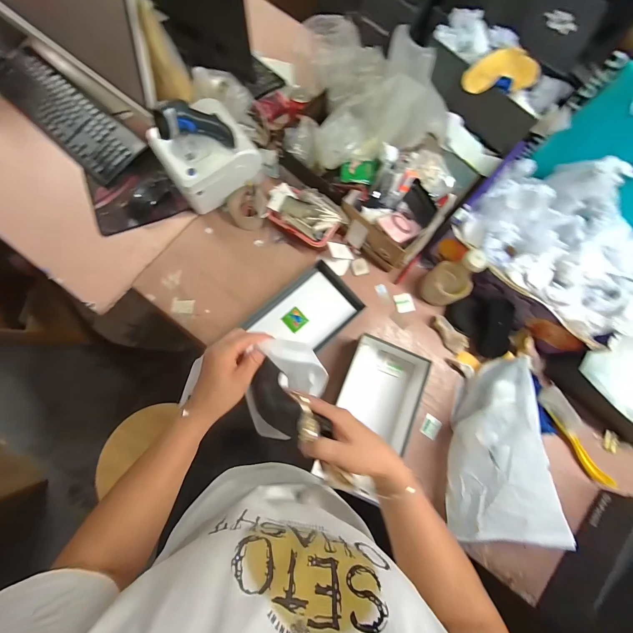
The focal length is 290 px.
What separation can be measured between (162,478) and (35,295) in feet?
4.082

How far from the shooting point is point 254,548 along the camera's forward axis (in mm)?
261

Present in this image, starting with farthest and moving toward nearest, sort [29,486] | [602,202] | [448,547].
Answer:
[29,486] > [602,202] > [448,547]

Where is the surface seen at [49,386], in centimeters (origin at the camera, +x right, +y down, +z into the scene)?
(-104.2, 27.5, 113.6)

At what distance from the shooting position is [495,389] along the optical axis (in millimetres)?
615

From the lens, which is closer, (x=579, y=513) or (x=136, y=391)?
(x=579, y=513)

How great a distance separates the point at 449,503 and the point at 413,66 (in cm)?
84.4

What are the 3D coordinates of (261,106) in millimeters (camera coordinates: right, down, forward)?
(-147, -561, 776)

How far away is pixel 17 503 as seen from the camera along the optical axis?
40.29 inches

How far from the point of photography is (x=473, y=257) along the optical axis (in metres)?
0.557

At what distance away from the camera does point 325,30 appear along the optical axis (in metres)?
0.700

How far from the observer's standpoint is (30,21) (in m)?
0.652

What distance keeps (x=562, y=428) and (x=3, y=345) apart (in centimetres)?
200.3

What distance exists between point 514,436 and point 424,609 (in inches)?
16.41

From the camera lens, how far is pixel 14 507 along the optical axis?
101.5 cm

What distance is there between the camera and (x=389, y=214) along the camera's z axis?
66.2 cm

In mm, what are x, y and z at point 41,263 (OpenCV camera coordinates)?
(-629, -121, 666)

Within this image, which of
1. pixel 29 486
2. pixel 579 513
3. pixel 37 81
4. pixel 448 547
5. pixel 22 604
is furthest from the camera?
pixel 29 486

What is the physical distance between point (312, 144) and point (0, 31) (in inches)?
34.43

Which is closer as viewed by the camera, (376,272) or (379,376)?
(379,376)

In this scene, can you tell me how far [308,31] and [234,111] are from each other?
265 millimetres

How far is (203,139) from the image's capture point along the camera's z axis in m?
0.631

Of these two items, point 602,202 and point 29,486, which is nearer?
point 602,202
